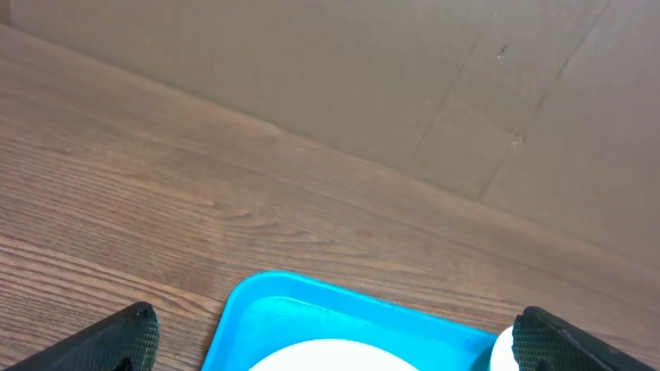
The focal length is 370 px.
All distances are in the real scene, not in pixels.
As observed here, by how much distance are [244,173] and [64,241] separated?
0.683ft

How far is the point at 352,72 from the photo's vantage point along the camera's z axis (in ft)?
1.886

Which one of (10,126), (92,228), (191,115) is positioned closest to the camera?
(92,228)

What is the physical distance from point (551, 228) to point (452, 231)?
0.280m

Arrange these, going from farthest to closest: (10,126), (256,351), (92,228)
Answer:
1. (10,126)
2. (92,228)
3. (256,351)

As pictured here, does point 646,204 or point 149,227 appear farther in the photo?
point 646,204

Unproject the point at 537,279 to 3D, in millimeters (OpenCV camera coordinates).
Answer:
(285, 129, 496)

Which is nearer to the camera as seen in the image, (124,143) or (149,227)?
(149,227)

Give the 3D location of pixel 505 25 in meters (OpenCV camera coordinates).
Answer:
(0.256, -0.233, 0.533)

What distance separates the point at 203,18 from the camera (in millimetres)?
552

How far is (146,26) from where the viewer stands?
561mm

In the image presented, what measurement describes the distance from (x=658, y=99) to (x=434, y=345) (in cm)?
56.3

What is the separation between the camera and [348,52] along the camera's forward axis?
0.563m

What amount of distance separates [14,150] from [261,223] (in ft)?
0.774

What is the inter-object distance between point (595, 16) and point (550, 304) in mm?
411

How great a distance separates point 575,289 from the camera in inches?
20.04

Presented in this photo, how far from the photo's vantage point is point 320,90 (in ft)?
1.937

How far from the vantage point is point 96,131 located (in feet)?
1.373

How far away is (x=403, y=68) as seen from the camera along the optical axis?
1.867 ft

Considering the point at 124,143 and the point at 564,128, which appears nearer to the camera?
the point at 124,143

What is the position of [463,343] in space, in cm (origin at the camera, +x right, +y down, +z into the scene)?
(12.3, 14.5, 33.4)

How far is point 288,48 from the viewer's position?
56.4 cm

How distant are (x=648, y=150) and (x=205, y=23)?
0.747 metres
